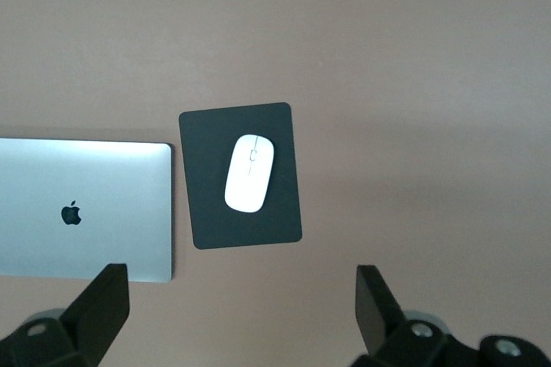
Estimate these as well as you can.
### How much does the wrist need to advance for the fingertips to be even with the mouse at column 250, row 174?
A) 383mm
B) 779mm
A

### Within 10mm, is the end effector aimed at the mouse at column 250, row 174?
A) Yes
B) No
B

